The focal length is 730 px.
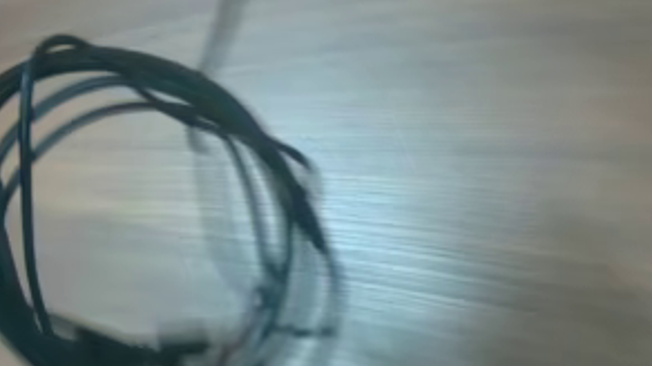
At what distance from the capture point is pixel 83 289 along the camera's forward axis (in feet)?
1.57

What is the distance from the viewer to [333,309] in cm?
36.3

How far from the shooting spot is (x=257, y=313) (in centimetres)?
38.9

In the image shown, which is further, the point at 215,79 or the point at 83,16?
the point at 83,16

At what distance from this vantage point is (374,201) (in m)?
0.37

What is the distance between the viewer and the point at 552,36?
13.29 inches

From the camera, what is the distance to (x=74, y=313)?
47.6 cm

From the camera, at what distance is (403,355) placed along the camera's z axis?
0.33 metres

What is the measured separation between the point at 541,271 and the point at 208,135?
0.744 ft

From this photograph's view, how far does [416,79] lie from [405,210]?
7.0 cm

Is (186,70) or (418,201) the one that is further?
(186,70)

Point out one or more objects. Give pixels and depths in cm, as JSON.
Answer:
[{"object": "coil", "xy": [146, 237], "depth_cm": 45.7}]

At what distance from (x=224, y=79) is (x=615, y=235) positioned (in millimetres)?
257

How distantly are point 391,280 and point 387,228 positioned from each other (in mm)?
26

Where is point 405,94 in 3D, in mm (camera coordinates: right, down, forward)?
(41, -45, 375)

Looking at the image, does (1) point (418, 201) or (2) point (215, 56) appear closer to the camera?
(1) point (418, 201)

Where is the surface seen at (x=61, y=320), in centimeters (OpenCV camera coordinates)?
(-17.9, 9.3, 48.2)

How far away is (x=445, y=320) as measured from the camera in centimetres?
32.8
